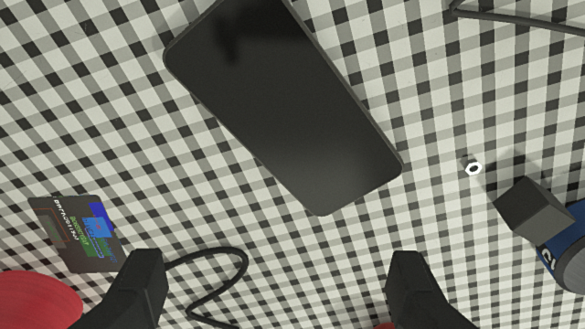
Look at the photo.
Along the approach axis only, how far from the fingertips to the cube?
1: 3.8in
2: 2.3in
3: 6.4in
1

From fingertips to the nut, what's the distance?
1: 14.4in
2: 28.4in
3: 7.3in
3

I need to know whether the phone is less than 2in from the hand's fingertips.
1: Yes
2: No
2

